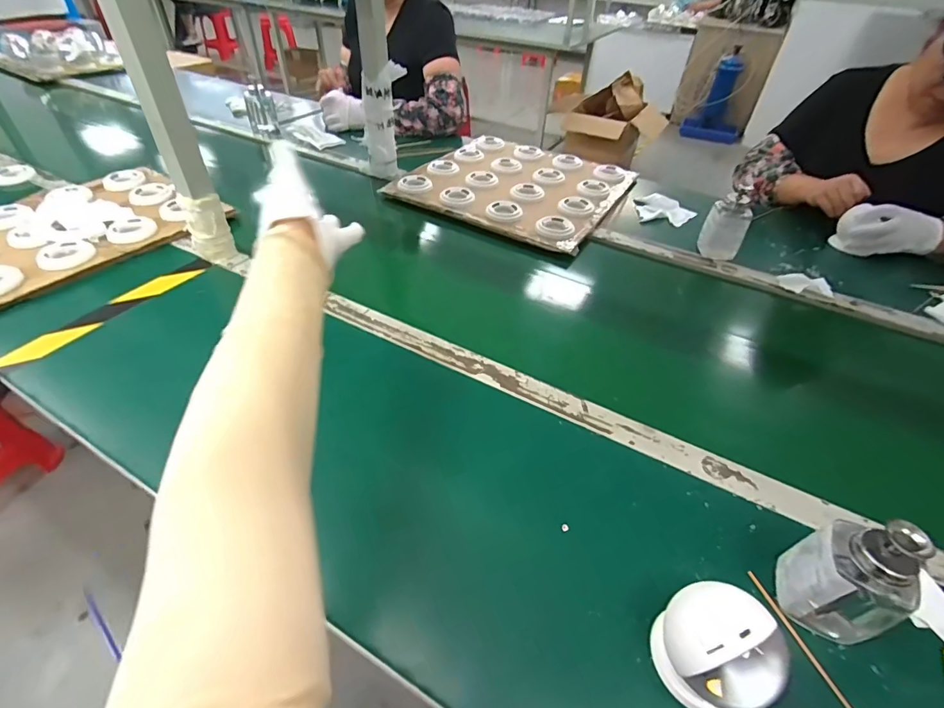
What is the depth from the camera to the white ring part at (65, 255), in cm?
70.5
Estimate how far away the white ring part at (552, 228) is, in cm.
84.5
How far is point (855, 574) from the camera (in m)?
0.319
